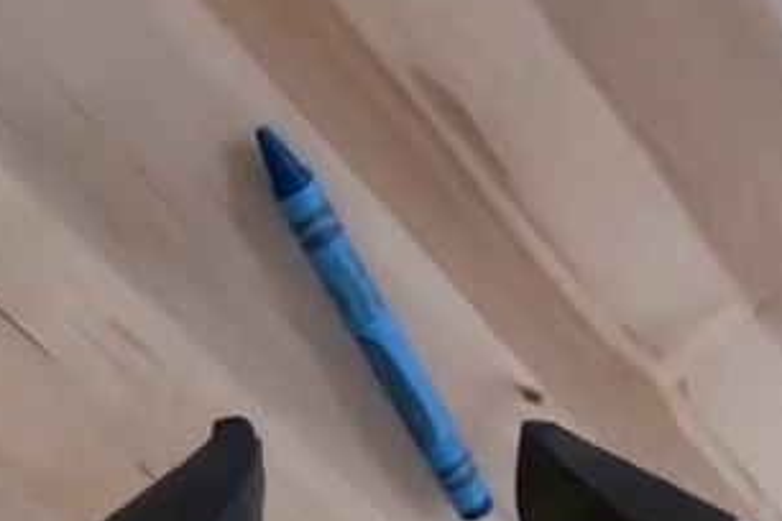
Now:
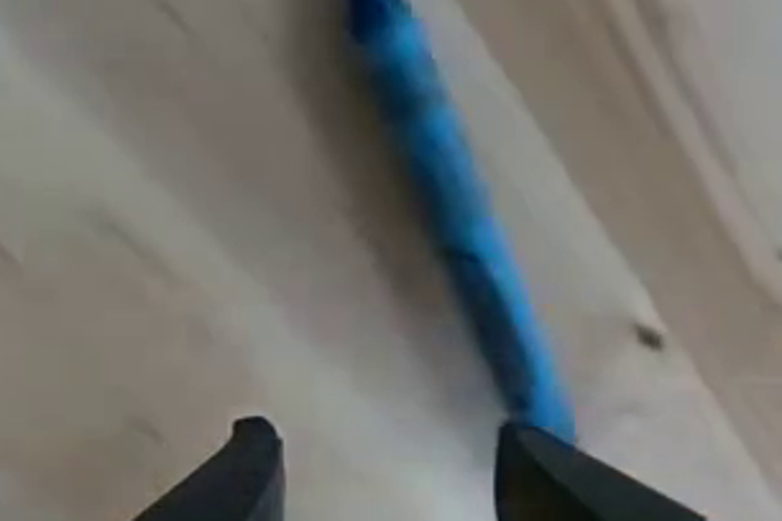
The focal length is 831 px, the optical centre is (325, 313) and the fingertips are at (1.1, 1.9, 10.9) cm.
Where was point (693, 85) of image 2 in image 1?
[531, 209]
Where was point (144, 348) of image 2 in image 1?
[141, 410]
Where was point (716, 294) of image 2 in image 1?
[579, 361]
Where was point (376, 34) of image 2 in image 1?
[291, 195]
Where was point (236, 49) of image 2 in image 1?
[195, 207]
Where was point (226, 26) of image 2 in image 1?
[187, 193]
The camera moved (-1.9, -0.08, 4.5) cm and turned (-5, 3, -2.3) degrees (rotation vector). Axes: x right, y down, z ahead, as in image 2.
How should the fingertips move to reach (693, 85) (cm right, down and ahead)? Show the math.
In image 1: (531, 209)
Lens distortion: small
Corrected for the turn = (531, 209) rotated by (5, -3, 2.3) degrees = (493, 144)
Disparity in x = 493 - 693 = -200 px
Pixels from centre = 493 - 325 = 168 px
Depth = (focal length * move right - pixels from centre * move ahead) / disparity = (831 * (-1.9) - 168 * 4.5) / (-200) = (-1578.9 - 756) / (-200) = -2334.9 / (-200) = 11.7 cm
Right of the camera = (x - centre x) * depth / focal length = (693 - 325) * 11.7 / 831 = 5.2 cm
Down from the camera = (y - centre y) * depth / focal length = (85 - 313) * 11.7 / 831 = -3.2 cm
From the fingertips = (right, down, depth) - fingertips = (5.2, -3.2, 11.7) - (1.1, 1.9, 10.9) = (4.1, -5.1, 0.8) cm
Is that point where the fingertips would close? no
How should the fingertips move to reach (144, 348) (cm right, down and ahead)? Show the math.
In image 1: (141, 410)
Lens distortion: small
Corrected for the turn = (141, 410) rotated by (5, -3, 2.3) degrees = (94, 329)
Disparity in x = 94 - 144 = -50 px
Pixels from centre = 94 - 325 = -231 px
Depth = (focal length * move right - pixels from centre * move ahead) / disparity = (831 * (-1.9) - (-231) * 4.5) / (-50) = (-1578.9 - (-1039.5)) / (-50) = -539.4 / (-50) = 10.8 cm
Right of the camera = (x - centre x) * depth / focal length = (144 - 325) * 10.8 / 831 = -2.4 cm
Down from the camera = (y - centre y) * depth / focal length = (348 - 313) * 10.8 / 831 = 0.5 cm
From the fingertips = (right, down, depth) - fingertips = (-2.4, 0.5, 10.8) - (1.1, 1.9, 10.9) = (-3.5, -1.4, -0.1) cm
Is that point where the fingertips would close? maybe
